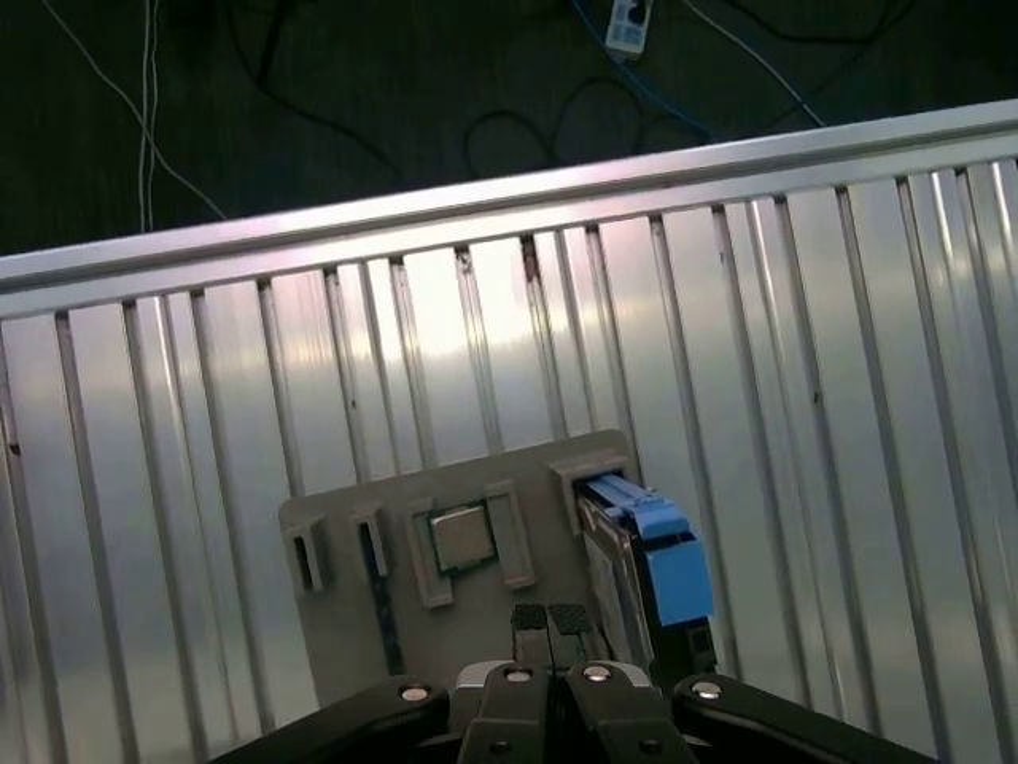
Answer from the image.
> Does the width of the chip near (462, 541) exceed 0.8 inches? (Y/N)
Y.
> Which is nearer in depth, the chip near (462, 541) or the disk near (646, 548)?
Pretty sure it's the disk.
